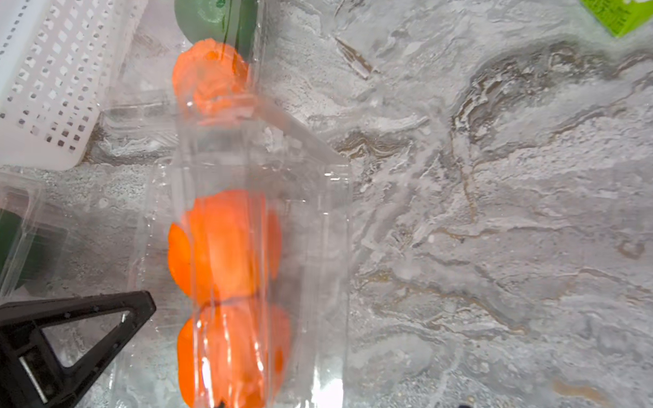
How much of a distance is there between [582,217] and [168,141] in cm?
34.5

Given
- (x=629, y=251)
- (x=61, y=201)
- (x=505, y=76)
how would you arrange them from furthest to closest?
(x=61, y=201), (x=505, y=76), (x=629, y=251)

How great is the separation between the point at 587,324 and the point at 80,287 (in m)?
0.401

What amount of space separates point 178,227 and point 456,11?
273 millimetres

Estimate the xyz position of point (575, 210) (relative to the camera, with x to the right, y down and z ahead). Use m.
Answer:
(0.171, 0.005, 0.244)

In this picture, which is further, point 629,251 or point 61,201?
point 61,201

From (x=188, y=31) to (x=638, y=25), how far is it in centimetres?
34.2

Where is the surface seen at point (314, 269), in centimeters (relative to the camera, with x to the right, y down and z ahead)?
(-0.8, 4.7, 27.9)

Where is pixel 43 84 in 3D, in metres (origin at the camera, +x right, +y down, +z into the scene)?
(-0.226, -0.088, 0.299)

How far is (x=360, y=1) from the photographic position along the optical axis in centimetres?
33.5

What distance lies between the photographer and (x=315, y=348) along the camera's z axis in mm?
262

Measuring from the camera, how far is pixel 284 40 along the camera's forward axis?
346 millimetres

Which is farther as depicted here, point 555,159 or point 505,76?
point 505,76

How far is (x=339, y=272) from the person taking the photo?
273 millimetres

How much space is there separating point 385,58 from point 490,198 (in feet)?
0.461

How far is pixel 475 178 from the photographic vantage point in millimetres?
267

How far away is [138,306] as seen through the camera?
0.239m

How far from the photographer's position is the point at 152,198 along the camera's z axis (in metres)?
0.335

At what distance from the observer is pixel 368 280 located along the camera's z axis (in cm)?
26.6

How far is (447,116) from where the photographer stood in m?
0.285

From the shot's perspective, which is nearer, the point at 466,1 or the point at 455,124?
the point at 455,124

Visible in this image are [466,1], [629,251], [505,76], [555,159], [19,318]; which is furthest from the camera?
[466,1]

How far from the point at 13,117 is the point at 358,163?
0.264 m
